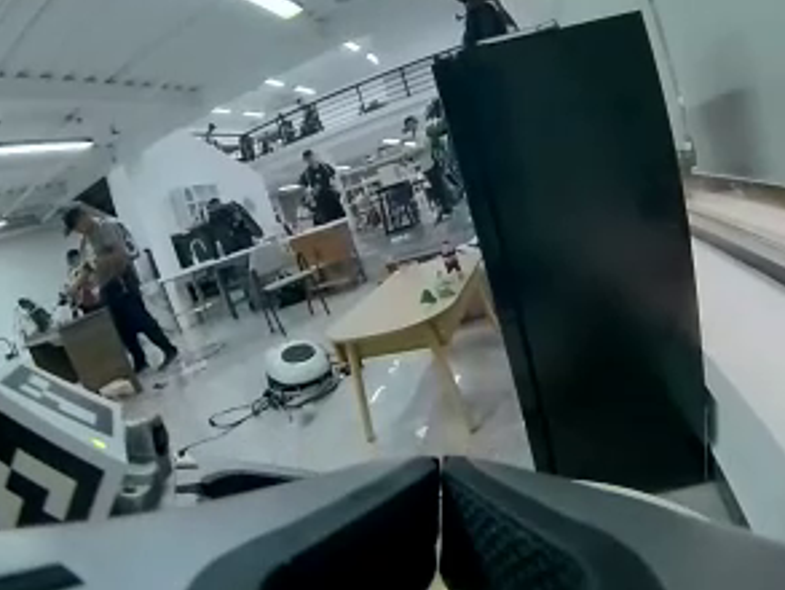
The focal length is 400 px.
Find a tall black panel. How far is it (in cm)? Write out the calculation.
Location: (577, 253)
Opposite edges: (492, 289), (689, 238)
Size in pixels = sqrt((689 - 492)^2 + (289 - 238)^2) = 203 px
Actual size ≈ 40.5 cm
Depth = focal length * actual size / size in pixels = 400 * 40.5 / 203 = 79.8 cm
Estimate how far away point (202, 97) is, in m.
4.28
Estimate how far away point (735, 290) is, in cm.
95.5
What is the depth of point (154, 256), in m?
4.69
